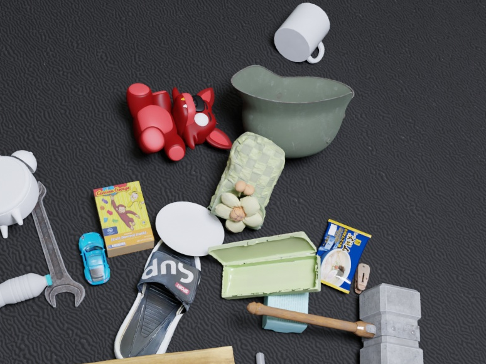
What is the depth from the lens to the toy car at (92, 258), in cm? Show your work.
Edge pixels: (89, 232), (100, 284)
Real span across the line of sight ≈ 9.9 cm
Apparent span = √((100 − 89)² + (284 − 232)²) = 53 px
Focal length ≈ 580 px
Distance from the camera = focal length × real span / apparent span = 580 × 9.9 / 53 = 108.3 cm
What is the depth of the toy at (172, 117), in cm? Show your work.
Edge pixels: (135, 138), (229, 138)
Real span across the line of sight ≈ 18.9 cm
Apparent span = 229 − 135 = 94 px
Distance from the camera = focal length × real span / apparent span = 580 × 18.9 / 94 = 116.6 cm
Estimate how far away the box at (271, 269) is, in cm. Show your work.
Edge pixels: (209, 254), (314, 245)
Real span across the line of sight ≈ 18.7 cm
Apparent span = √((314 − 209)² + (254 − 245)²) = 105 px
Distance from the camera = focal length × real span / apparent span = 580 × 18.7 / 105 = 103.3 cm
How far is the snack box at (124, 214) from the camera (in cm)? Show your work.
Edge pixels: (116, 184), (131, 252)
Real span across the line of sight ≈ 13.3 cm
Apparent span = √((131 − 116)² + (252 − 184)²) = 70 px
Distance from the camera = focal length × real span / apparent span = 580 × 13.3 / 70 = 110.2 cm
